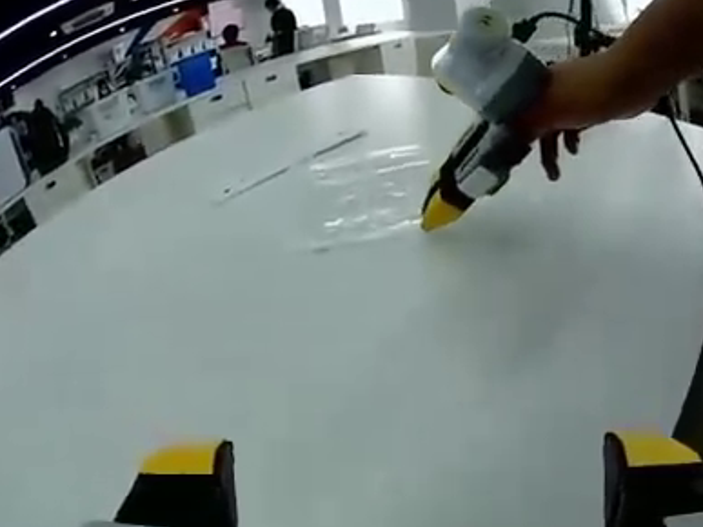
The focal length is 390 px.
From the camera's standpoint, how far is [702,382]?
16.3cm

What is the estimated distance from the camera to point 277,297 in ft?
1.109

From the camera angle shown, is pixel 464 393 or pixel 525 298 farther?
pixel 525 298

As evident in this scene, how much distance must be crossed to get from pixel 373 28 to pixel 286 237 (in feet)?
14.705

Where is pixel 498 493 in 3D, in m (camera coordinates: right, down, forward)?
(0.071, 0.118, 0.162)

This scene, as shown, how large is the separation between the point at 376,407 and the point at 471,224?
8.47 inches

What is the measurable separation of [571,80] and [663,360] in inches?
8.33

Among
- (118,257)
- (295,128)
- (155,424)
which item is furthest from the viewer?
(295,128)

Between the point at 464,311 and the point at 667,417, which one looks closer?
the point at 667,417

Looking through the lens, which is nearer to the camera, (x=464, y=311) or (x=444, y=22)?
(x=464, y=311)

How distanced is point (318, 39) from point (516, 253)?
3634 millimetres

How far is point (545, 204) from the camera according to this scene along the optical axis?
1.203 feet

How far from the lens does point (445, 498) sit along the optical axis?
168 millimetres

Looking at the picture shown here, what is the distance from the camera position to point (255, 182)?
0.573 metres

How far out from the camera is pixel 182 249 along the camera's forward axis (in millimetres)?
455

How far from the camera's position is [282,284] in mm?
351

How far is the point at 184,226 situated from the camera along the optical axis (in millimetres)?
510

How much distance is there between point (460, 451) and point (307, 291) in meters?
0.190

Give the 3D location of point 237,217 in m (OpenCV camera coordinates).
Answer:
(-0.152, -0.060, 0.493)

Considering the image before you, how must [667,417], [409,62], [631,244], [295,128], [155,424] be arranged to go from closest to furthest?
[667,417] < [155,424] < [631,244] < [295,128] < [409,62]

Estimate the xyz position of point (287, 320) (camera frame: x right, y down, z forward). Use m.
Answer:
(-0.052, 0.046, 0.310)

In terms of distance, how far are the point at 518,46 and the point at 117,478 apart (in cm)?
42.7

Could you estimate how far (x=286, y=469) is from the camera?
0.203 m
